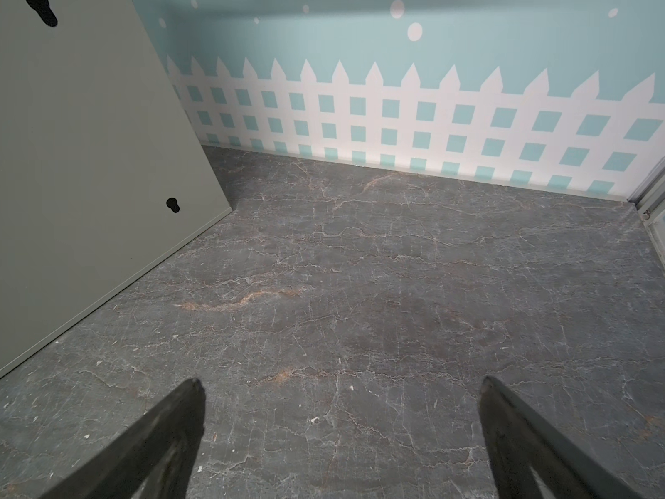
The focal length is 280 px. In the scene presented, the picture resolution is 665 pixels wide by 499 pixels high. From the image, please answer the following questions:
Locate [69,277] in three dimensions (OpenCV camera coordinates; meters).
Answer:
(-0.324, 0.031, 0.355)

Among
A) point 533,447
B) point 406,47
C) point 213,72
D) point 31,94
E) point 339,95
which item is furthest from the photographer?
point 213,72

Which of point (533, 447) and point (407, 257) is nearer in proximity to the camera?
point (533, 447)

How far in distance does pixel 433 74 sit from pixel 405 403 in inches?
16.93

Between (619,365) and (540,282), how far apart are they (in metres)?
0.104

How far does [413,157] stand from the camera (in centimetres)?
53.1

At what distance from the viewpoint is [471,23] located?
14.20 inches

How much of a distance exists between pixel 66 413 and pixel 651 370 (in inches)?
24.51

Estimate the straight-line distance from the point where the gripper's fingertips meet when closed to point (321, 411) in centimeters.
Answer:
22.7

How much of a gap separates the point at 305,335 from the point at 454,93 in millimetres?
408

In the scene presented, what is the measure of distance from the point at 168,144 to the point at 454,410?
0.444 meters

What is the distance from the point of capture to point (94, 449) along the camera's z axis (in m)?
0.297

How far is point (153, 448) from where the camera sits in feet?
0.240

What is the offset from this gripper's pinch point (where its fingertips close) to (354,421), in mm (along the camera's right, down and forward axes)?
(21, 114, 190)

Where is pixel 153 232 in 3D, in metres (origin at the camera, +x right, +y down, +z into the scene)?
(-0.255, -0.024, 0.406)

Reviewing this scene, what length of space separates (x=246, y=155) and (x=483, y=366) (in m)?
0.548

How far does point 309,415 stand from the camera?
294 millimetres

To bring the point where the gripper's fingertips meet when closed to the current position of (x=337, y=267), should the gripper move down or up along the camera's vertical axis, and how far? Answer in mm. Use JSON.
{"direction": "up", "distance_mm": 24}

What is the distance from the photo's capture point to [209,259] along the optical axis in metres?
0.433

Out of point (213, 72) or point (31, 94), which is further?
point (213, 72)

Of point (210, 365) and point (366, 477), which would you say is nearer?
point (366, 477)

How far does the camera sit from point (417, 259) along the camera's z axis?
0.394 metres

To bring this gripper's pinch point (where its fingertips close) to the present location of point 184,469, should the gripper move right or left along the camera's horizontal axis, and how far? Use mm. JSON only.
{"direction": "left", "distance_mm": 46}

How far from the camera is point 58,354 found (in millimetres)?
365

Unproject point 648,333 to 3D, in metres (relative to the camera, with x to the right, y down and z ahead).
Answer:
(0.352, 0.088, 0.305)

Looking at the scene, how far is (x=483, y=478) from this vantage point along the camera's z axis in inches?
9.84

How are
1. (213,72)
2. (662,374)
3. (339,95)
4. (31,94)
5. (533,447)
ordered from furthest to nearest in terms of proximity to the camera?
(213,72), (339,95), (662,374), (31,94), (533,447)
